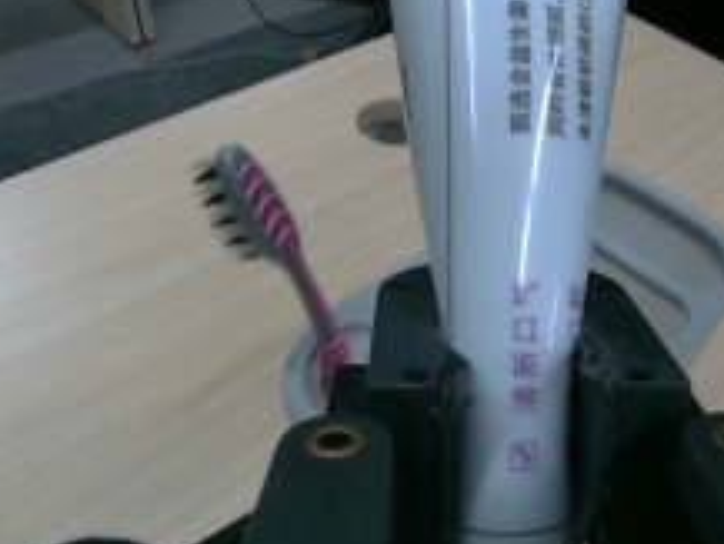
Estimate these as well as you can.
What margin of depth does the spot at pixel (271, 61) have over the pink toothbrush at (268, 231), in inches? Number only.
58.7
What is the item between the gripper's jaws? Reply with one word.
Tube
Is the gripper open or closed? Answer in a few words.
Closed around an object
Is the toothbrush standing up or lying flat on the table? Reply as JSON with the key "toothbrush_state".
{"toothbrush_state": "standing up"}
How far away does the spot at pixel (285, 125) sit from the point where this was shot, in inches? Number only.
17.7
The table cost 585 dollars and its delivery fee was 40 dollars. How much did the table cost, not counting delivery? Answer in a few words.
585 dollars
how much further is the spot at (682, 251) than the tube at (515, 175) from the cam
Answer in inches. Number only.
6.1
